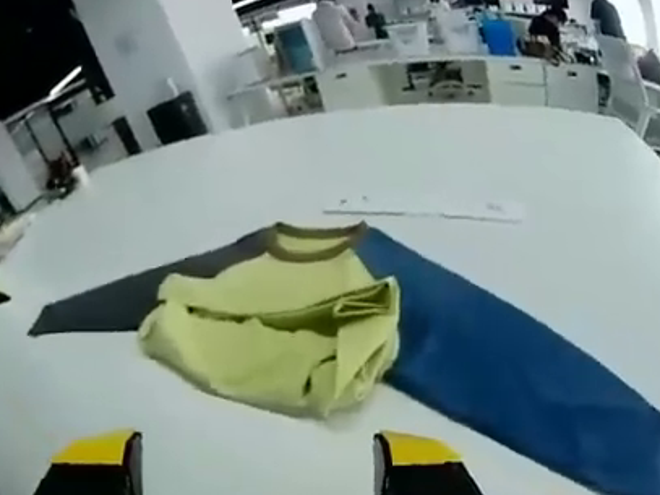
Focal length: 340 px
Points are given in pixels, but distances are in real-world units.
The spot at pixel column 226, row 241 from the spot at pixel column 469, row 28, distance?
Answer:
around 2.22 meters
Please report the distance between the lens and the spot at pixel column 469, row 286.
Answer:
around 0.33 meters
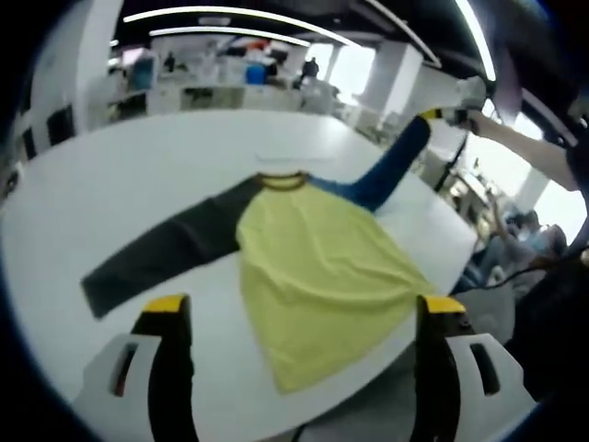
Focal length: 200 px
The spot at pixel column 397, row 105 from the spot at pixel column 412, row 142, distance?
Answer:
around 4.42 meters
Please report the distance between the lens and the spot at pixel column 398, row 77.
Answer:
around 3.06 meters
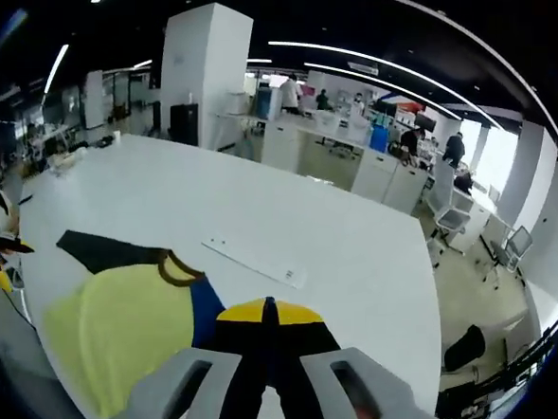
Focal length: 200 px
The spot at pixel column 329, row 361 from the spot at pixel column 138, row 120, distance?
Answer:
around 6.24 meters
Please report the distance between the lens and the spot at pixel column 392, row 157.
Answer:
around 1.86 meters
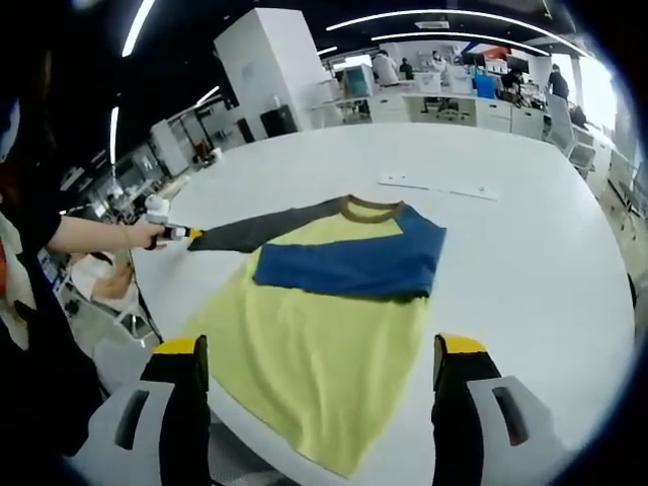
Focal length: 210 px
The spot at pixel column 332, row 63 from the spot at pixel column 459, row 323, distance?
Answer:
around 6.19 meters
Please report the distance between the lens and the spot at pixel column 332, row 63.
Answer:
around 4.11 meters
